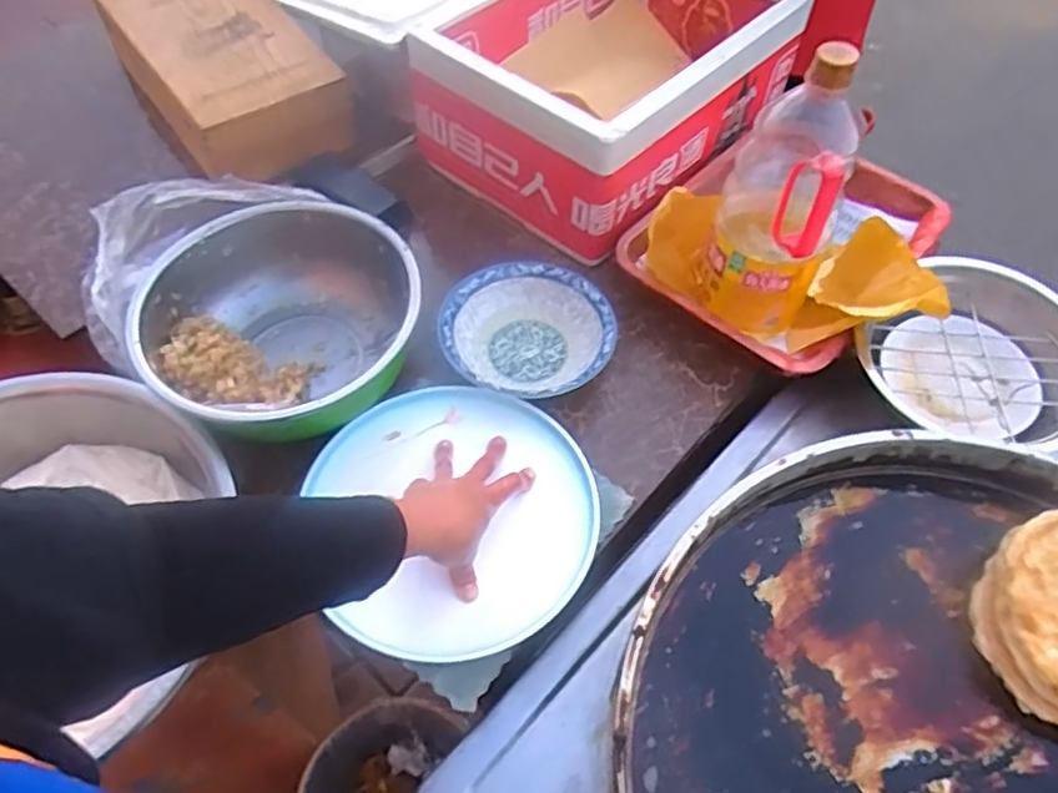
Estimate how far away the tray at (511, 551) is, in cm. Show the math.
Opposite edges: (299, 492), (599, 492)
Actual size ≈ 26.9 cm
Apparent size = 599 - 299 = 300 px
Focal length ≈ 740 px
Depth = focal length · actual size / apparent size = 740 · 26.9 / 300 = 66.4 cm
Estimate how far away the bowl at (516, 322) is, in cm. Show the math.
Opposite edges: (436, 329), (618, 329)
Actual size ≈ 18.5 cm
Apparent size = 618 - 436 = 182 px
Depth = focal length · actual size / apparent size = 740 · 18.5 / 182 = 75.2 cm
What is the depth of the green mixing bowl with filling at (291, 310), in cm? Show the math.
Opposite edges: (126, 317), (418, 317)
Actual size ≈ 28.7 cm
Apparent size = 418 - 126 = 292 px
Depth = focal length · actual size / apparent size = 740 · 28.7 / 292 = 72.7 cm
